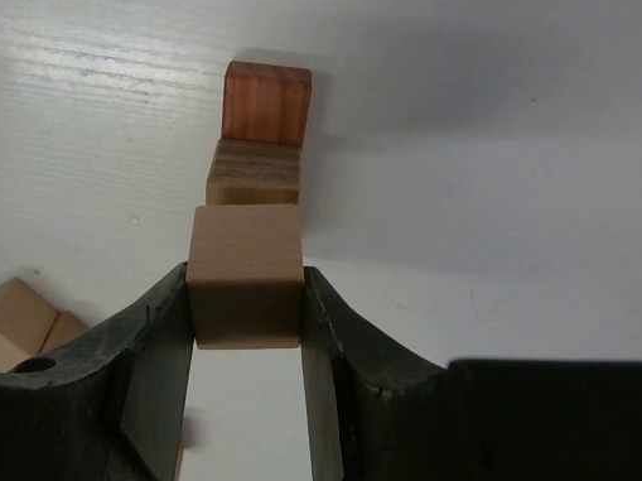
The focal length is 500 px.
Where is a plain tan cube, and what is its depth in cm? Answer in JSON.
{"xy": [246, 259], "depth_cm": 13.5}
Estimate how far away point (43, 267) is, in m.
0.24
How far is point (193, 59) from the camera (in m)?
0.18
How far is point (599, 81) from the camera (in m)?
0.17
